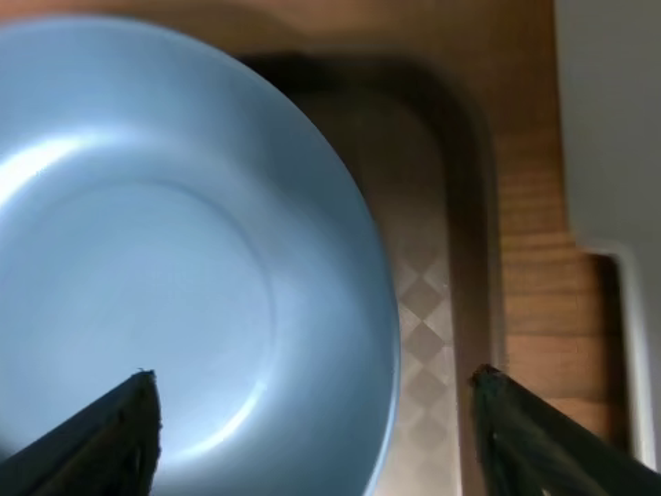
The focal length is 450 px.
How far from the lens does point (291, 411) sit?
0.18m

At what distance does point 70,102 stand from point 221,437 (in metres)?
0.14

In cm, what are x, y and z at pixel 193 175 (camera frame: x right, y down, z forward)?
(-5.5, -2.9, 17.8)

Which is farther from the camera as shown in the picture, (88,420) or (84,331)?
(84,331)

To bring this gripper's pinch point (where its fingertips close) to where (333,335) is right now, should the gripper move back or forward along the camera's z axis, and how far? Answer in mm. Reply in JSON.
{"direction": "forward", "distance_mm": 71}

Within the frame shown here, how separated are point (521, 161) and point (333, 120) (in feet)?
0.25

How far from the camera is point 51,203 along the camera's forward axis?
6.96 inches

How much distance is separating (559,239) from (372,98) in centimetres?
9.4

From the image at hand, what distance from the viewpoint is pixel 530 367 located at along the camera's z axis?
182 mm

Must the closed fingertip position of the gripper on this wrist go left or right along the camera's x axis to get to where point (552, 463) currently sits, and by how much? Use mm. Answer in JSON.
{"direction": "right", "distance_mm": 36}

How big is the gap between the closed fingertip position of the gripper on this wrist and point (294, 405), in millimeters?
86

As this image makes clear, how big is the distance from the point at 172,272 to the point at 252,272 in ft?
0.11

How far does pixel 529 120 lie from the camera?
7.18 inches

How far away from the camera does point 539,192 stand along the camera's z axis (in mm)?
182

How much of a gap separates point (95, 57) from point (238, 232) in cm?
8.0

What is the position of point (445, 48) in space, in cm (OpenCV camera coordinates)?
(4.7, -8.1, 18.3)

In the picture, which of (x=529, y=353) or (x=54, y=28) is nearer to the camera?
(x=54, y=28)

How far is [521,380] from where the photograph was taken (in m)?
0.18

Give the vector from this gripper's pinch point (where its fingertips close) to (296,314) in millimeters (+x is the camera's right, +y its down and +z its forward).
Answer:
(-8, -8, 82)

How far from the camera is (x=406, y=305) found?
18.3 centimetres

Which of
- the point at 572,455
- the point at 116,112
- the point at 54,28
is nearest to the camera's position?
the point at 572,455

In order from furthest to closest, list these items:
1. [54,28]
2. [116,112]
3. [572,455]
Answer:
[116,112]
[54,28]
[572,455]

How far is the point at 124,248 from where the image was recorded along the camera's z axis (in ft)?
0.60

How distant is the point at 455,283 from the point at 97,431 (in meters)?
0.14

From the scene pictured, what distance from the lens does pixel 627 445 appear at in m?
0.18

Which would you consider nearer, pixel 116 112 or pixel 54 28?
pixel 54 28

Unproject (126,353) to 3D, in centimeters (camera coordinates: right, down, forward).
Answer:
(-8.6, 4.4, 18.3)
